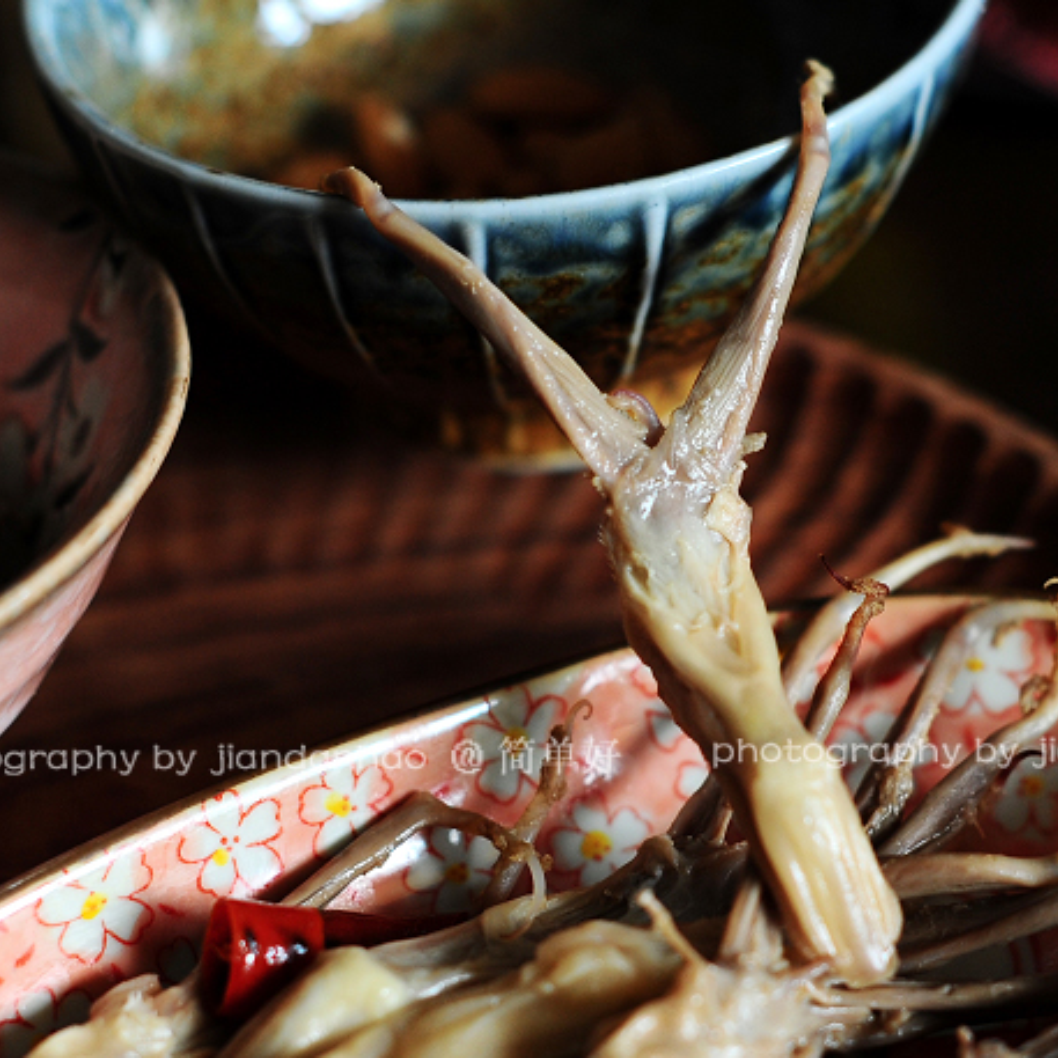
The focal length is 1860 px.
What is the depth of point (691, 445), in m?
0.181
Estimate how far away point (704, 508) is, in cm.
18.0
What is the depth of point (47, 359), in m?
0.222
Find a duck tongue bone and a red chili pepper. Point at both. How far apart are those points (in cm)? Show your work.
Duck tongue bone: pixel (707, 570), depth ≈ 17.7 cm
Red chili pepper: pixel (285, 948), depth ≈ 17.2 cm
Difference across the image ≈ 5.2 cm
Depth difference = 17.7 - 17.2 = 0.5 cm
Straight-line distance = sqrt(difference across the image^2 + depth difference^2) = sqrt(5.2^2 + 0.5^2) = 5.2 cm
